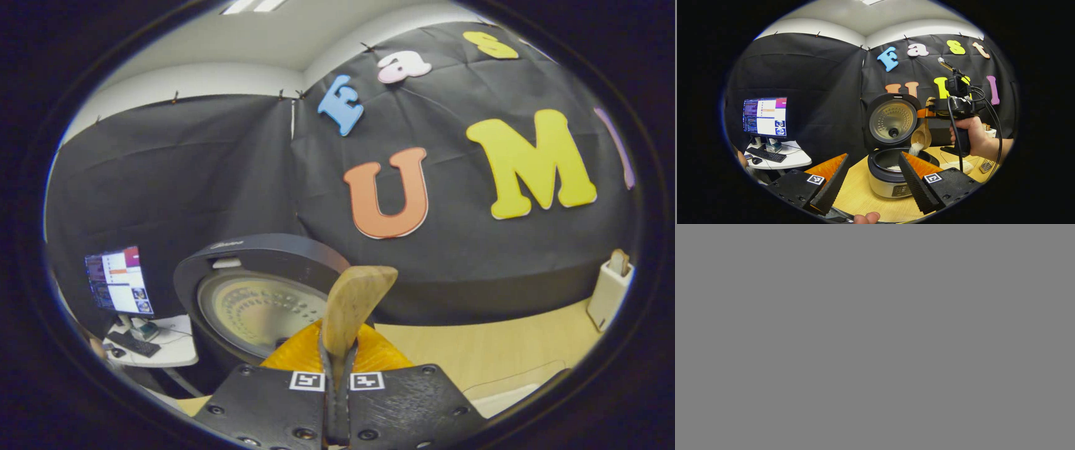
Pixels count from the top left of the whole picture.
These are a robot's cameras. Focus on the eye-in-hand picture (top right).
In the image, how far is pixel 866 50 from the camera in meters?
1.056

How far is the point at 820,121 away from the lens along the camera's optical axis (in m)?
0.746

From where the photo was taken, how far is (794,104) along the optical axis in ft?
1.941

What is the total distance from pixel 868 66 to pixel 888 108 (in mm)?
919

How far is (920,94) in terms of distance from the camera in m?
0.732

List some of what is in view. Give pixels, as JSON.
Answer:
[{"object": "mouse", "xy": [757, 160]}, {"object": "small white desk", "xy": [796, 159]}, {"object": "black keyboard", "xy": [769, 154]}, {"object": "wooden table", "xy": [857, 192]}, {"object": "computer monitor", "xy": [765, 117]}]

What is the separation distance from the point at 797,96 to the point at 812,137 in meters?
0.411

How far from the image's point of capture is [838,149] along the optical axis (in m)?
0.825

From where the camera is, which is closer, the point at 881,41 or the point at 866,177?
the point at 866,177

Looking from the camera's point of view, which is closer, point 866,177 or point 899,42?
point 866,177

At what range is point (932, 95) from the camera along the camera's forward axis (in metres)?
0.667

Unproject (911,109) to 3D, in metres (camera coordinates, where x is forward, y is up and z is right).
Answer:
(0.346, 0.012, 0.136)

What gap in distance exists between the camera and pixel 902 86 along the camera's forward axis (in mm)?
829

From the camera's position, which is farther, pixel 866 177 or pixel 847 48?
pixel 847 48

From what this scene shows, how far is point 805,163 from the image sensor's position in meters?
0.337

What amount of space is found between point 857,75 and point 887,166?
99.2 centimetres

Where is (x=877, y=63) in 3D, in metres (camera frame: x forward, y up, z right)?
(0.972, 0.629, 0.034)

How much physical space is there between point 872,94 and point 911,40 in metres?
0.805
